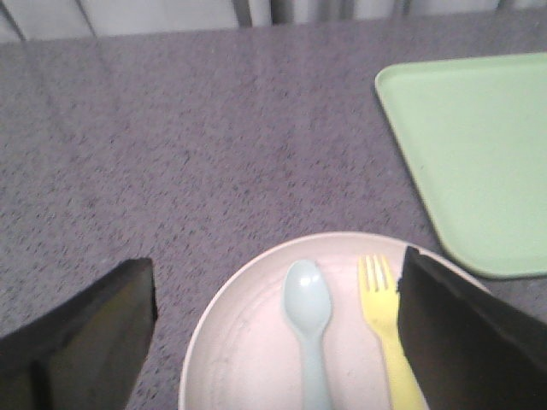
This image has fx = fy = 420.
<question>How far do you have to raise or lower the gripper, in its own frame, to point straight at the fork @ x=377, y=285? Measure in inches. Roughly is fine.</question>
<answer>Down 4 in.</answer>
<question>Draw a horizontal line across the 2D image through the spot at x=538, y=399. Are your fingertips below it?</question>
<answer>No.</answer>
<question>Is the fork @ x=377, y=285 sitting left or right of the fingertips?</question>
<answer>Right.</answer>
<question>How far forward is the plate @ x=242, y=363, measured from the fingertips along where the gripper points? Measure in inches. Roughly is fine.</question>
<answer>4 in.</answer>
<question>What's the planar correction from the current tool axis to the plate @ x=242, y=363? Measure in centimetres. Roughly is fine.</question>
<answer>Left 2 cm and down 12 cm.</answer>
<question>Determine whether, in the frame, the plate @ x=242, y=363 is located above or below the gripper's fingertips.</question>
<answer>Below.</answer>
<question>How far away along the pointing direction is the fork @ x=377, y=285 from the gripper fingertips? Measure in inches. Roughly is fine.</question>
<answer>6 in.</answer>
